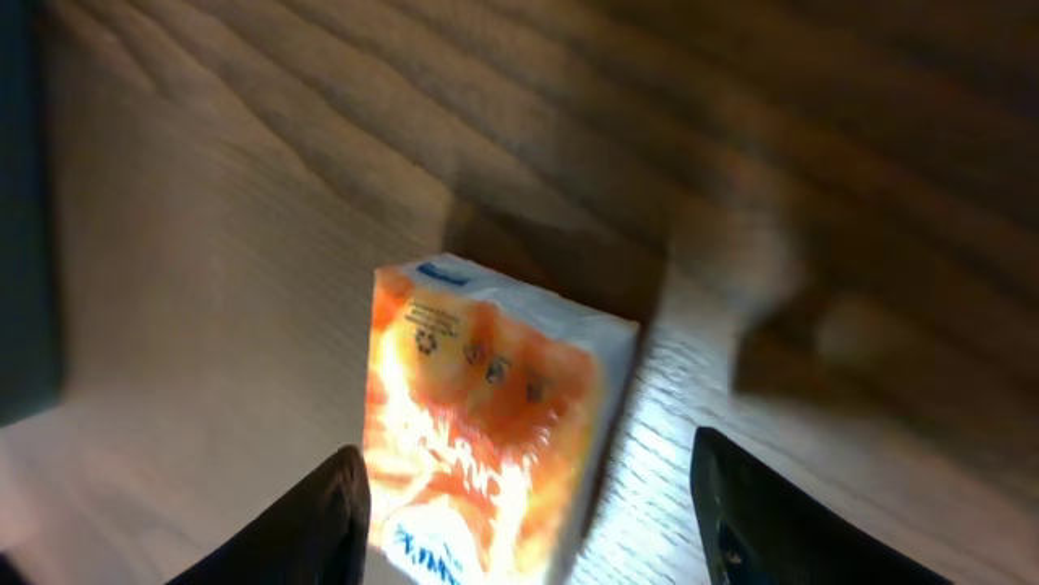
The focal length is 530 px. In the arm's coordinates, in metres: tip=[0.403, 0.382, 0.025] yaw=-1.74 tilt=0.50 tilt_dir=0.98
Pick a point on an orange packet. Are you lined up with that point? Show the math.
Orange packet: pixel (486, 424)
Going straight down, the gripper lands at: (519, 477)
Gap right in the image ≈ -0.007 m
Gap up in the image ≈ 0.009 m
Image right, in the arm's axes = (cos(yaw), sin(yaw)) = (cos(-1.74), sin(-1.74)) = (-0.168, -0.986)
Image up, in the arm's axes = (-sin(yaw), cos(yaw)) = (0.986, -0.168)
Move = gap right × image right + gap up × image up = -0.007 × (-0.168, -0.986) + 0.009 × (0.986, -0.168) = (0.010, 0.005) m
Target = tip + move = (0.403, 0.382) + (0.010, 0.005) = (0.413, 0.387) m
Length of the move = √(0.010² + 0.005²) = 0.011 m
Lined up (within 0.02 m)? 0.011 < 0.02, so yes
